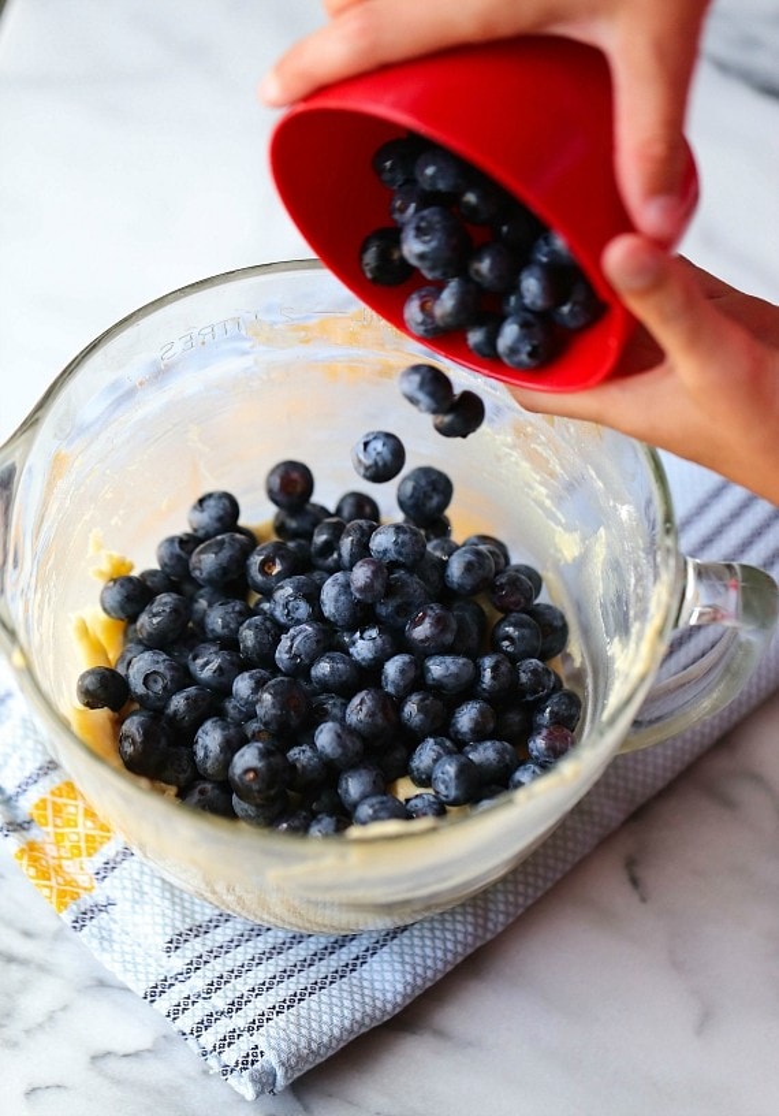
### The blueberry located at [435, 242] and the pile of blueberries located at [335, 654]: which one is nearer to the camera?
blueberry

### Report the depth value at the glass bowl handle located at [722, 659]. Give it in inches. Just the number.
21.8

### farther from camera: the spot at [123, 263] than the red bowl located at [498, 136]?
Yes.

